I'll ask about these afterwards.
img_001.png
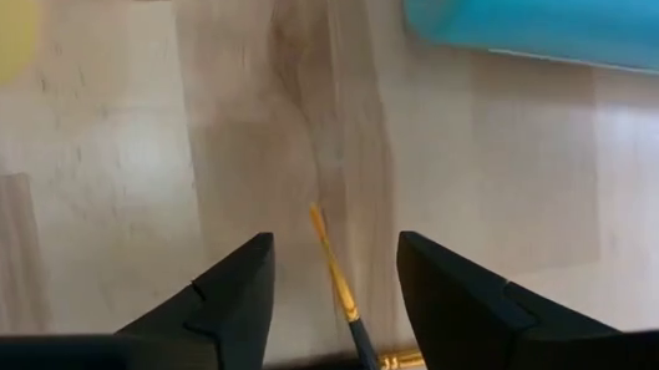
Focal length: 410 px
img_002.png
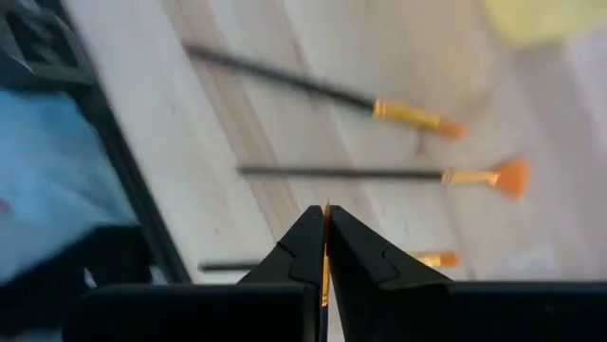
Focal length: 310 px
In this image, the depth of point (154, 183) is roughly 8.5 inches.
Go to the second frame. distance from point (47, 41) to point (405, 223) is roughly 10.1 inches
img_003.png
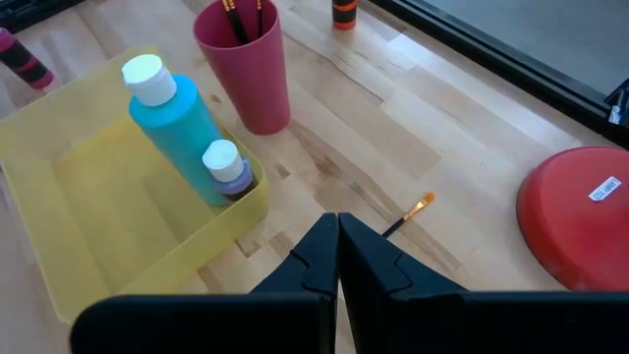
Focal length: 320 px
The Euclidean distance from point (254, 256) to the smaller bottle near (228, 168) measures 4.2 inches.
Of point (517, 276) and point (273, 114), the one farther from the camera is point (273, 114).
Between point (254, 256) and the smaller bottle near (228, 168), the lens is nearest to the smaller bottle near (228, 168).
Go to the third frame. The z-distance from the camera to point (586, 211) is 10.5 inches.
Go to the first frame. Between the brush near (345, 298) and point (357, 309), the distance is 0.2 inches.
